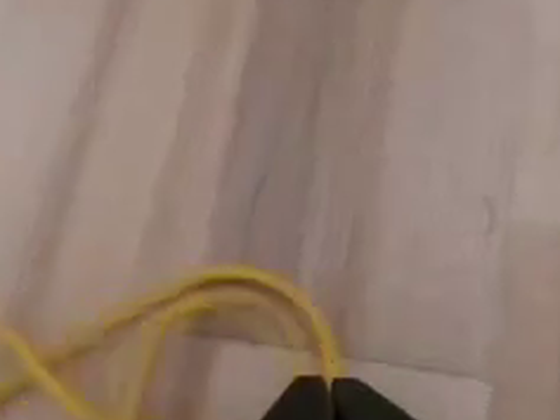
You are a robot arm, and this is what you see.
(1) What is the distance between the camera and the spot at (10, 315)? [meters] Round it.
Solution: around 0.12 meters
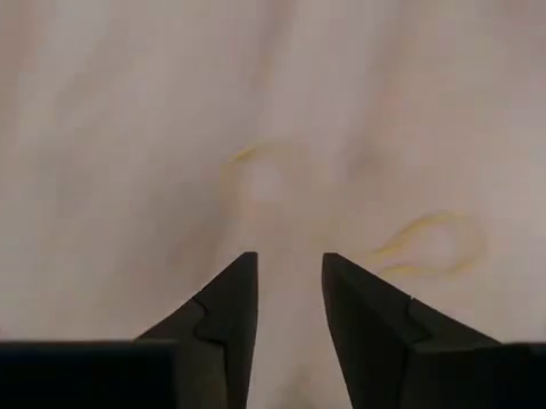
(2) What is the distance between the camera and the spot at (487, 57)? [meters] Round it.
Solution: around 0.20 meters
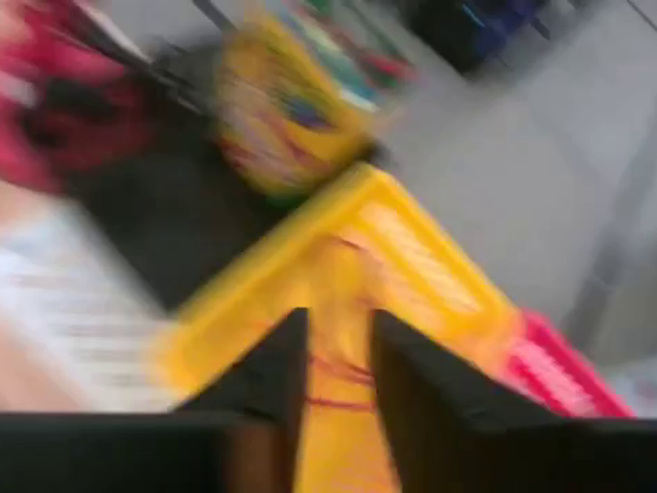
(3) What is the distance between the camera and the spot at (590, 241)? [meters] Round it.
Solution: around 2.12 meters
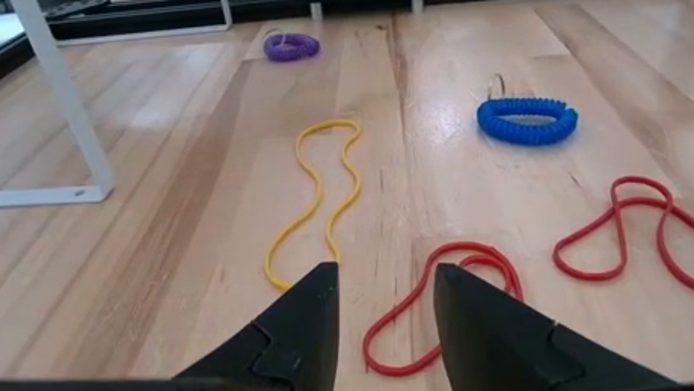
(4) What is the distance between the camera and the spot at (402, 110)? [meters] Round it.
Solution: around 0.34 meters
